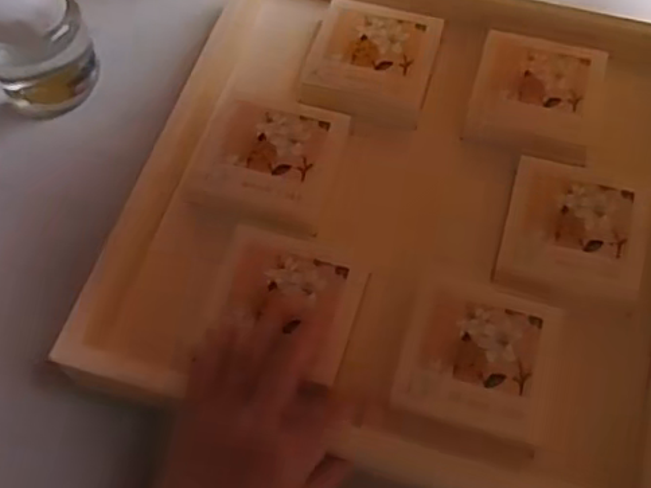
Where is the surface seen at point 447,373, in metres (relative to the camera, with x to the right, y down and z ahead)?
(0.069, 0.073, 0.426)

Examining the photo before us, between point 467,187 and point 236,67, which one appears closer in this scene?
point 467,187

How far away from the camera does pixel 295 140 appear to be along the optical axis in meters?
0.507

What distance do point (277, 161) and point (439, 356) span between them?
167 mm

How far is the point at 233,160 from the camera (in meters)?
0.500

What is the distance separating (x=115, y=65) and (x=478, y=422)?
39.6 centimetres

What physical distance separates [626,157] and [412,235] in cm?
15.3

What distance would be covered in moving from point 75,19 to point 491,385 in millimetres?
385

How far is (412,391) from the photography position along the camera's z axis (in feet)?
1.376

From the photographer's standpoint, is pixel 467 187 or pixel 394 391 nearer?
pixel 394 391

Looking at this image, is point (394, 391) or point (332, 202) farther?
point (332, 202)

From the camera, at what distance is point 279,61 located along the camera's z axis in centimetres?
56.7

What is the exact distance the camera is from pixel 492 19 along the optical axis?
0.552m

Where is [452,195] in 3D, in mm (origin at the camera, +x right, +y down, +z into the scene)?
(82, -31, 483)

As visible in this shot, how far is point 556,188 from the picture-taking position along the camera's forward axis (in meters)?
0.480

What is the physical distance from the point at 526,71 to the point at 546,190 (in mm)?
96

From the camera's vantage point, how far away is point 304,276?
0.459 meters

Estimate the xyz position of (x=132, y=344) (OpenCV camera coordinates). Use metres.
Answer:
(-0.119, 0.062, 0.471)

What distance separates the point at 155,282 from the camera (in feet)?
1.596

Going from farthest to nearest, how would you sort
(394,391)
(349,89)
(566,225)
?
(349,89)
(566,225)
(394,391)

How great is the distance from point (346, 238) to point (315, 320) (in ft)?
0.196

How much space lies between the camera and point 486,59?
20.78 inches

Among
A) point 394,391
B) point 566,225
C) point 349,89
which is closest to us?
point 394,391
